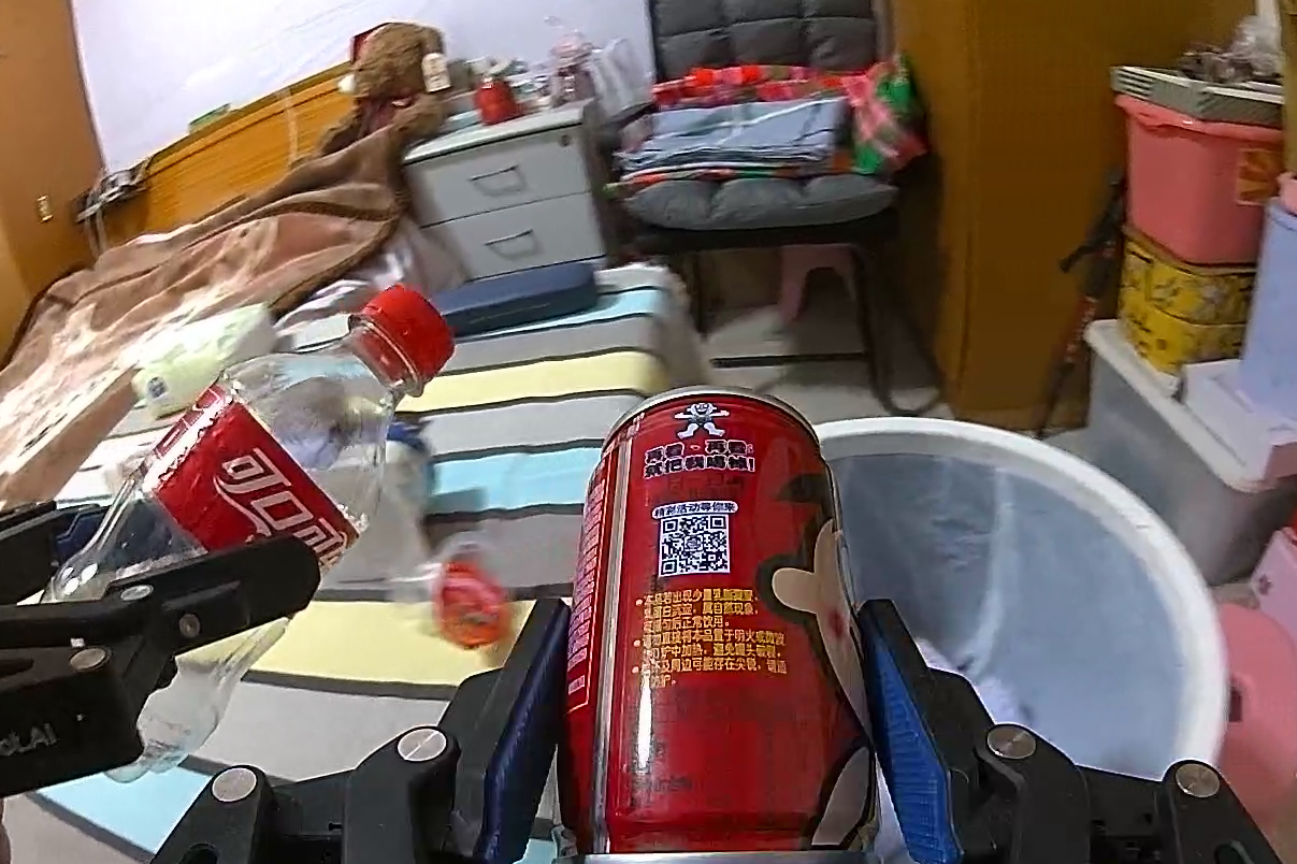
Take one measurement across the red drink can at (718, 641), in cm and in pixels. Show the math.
True size ≈ 4.3 cm
Endpoints: (567, 641), (855, 641)
Apparent size = 855 - 567 = 288 px
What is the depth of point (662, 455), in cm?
10.8
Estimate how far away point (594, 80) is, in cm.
124.6
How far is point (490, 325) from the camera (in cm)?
47.7
